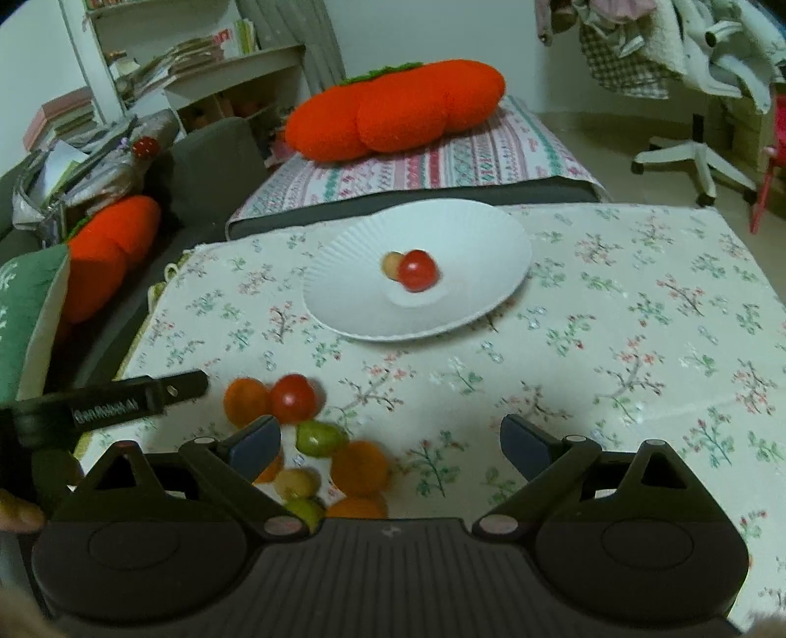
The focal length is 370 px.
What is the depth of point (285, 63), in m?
1.365
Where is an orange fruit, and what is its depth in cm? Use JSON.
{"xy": [246, 399], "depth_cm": 26.6}
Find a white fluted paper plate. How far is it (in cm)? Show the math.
Location: (481, 251)
Edge pixels: (304, 295), (530, 244)
Apparent span = √((530 − 304)² + (295 − 244)²) = 232 px
Physical span ≈ 20.7 cm
Depth = focal length × physical span / apparent span = 370 × 20.7 / 232 = 33.0 cm
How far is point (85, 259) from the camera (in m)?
0.380
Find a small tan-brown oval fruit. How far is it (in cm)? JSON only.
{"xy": [293, 484], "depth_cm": 21.8}
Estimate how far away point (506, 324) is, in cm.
29.7
